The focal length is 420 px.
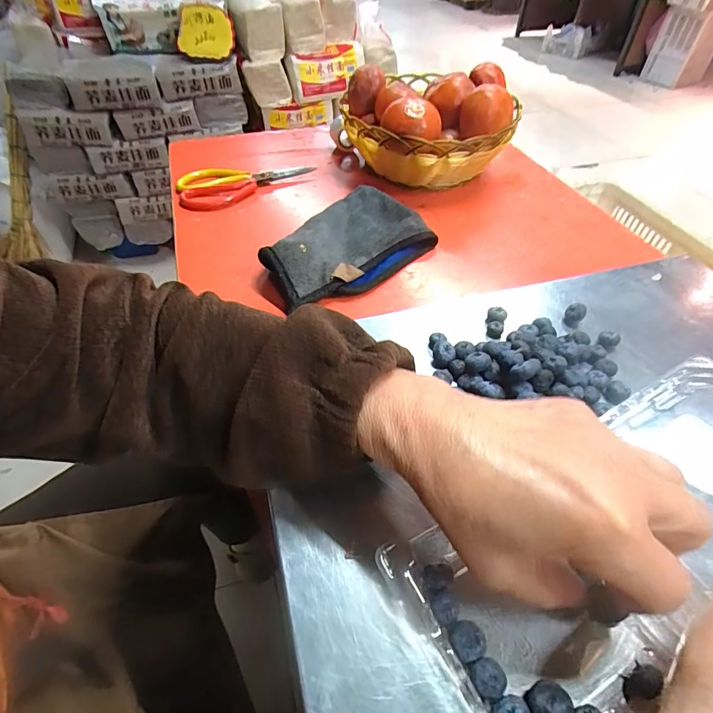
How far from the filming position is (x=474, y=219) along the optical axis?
582 mm

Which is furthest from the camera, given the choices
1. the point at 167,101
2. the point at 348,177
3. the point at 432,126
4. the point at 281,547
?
the point at 167,101

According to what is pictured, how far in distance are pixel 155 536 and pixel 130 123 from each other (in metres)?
1.495

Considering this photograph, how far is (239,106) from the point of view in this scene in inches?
62.62

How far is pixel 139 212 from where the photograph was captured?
166.5 centimetres

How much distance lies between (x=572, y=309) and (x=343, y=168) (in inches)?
19.83

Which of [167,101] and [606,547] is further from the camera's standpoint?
[167,101]

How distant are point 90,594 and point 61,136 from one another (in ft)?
5.110

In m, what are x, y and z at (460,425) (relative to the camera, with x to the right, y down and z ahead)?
(0.048, 0.032, 0.195)

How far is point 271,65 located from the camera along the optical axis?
5.078 ft

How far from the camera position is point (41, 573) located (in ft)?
1.354

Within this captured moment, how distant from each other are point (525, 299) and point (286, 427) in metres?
0.298

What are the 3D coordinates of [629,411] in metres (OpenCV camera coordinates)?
(0.173, 0.035, 0.267)

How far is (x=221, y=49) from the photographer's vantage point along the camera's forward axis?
153.7 cm

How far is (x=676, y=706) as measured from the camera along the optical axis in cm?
15.1

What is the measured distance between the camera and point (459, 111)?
58.3 cm

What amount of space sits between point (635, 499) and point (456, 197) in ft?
1.837

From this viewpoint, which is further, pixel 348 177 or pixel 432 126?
pixel 348 177

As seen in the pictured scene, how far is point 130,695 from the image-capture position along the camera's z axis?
0.397 metres

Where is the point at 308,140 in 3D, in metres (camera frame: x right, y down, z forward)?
(-0.091, -0.408, 0.795)

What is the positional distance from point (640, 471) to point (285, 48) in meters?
1.889

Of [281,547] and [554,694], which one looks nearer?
[554,694]

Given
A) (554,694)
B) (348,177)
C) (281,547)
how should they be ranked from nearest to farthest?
1. (554,694)
2. (281,547)
3. (348,177)
